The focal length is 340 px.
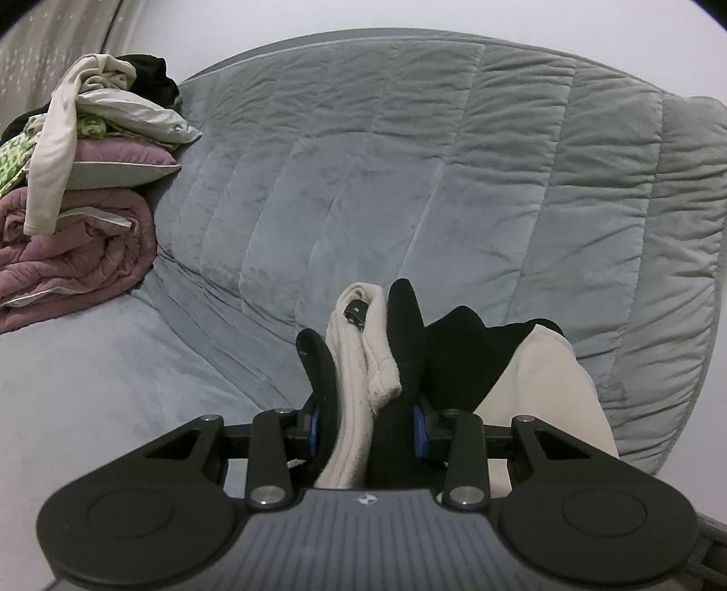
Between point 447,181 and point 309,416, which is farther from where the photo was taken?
point 447,181

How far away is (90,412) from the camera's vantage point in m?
0.352

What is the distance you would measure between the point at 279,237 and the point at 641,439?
0.589 m

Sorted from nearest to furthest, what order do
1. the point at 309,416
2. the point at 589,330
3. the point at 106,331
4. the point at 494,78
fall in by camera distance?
1. the point at 309,416
2. the point at 589,330
3. the point at 494,78
4. the point at 106,331

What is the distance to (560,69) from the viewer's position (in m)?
0.322

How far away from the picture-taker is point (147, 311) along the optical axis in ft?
2.125

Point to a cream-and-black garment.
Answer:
[541,378]

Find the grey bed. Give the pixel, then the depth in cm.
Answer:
[408,191], 44.0 cm

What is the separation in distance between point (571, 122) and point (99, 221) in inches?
36.67

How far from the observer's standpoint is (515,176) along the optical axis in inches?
14.74

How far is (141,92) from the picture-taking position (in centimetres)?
64.6

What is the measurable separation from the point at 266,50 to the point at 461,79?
20.92 inches

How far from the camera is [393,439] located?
0.113 metres

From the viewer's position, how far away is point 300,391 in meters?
0.475

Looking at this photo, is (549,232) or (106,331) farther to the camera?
(106,331)

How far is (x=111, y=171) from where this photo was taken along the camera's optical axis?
22.14 inches

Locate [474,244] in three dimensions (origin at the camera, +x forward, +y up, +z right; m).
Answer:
(0.394, 0.087, 0.132)

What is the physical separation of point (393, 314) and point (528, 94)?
1.388 ft

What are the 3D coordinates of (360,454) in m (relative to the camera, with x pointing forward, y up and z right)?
(0.107, -0.047, -0.002)
